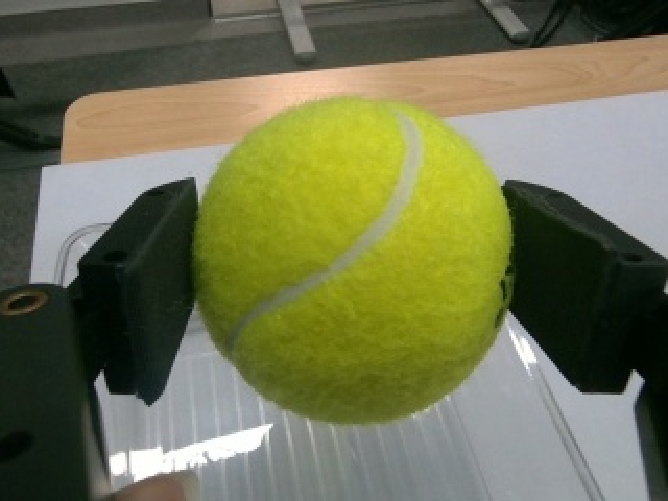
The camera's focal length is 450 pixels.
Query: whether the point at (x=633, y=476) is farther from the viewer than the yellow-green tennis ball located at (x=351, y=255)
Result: yes
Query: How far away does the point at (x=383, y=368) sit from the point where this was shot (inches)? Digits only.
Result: 3.2
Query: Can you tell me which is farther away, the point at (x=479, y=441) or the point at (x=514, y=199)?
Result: point at (x=479, y=441)
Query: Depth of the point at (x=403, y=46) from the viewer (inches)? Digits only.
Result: 62.5
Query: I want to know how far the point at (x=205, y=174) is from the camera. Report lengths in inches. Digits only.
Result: 11.7
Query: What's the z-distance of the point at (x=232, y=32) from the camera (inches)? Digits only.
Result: 61.9
